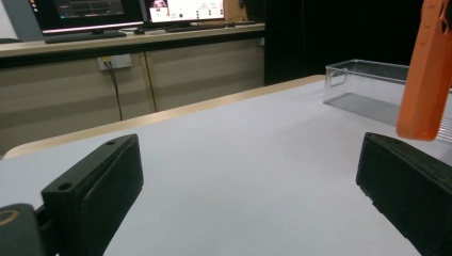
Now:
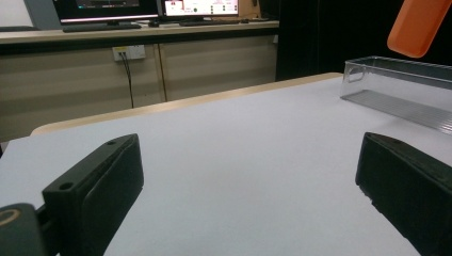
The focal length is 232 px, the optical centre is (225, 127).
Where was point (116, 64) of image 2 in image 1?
[102, 74]
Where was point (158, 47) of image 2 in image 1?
[144, 55]
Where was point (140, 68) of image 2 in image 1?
[126, 77]
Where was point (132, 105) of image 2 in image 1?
[121, 117]
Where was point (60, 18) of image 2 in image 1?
[42, 29]
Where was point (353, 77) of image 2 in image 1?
[335, 81]
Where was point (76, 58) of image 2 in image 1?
[60, 69]
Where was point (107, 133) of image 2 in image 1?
[83, 153]
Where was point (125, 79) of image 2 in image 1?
[111, 88]
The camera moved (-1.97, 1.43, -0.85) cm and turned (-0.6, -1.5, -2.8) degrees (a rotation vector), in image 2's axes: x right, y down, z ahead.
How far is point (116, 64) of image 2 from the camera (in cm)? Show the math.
Match in image 1: (102, 74)
Lens distortion: small
Corrected for the turn = (102, 74) rotated by (0.6, 1.5, 2.8) degrees = (112, 66)
Shift in x = 112 - 116 = -4 px, too small to triangulate
Depth: about 129.5 cm
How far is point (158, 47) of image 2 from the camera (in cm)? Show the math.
Match in image 1: (144, 55)
Lens distortion: small
Corrected for the turn = (144, 55) rotated by (0.6, 1.5, 2.8) degrees = (154, 49)
Shift in x = 154 - 158 = -4 px, too small to triangulate
Depth: about 139.6 cm
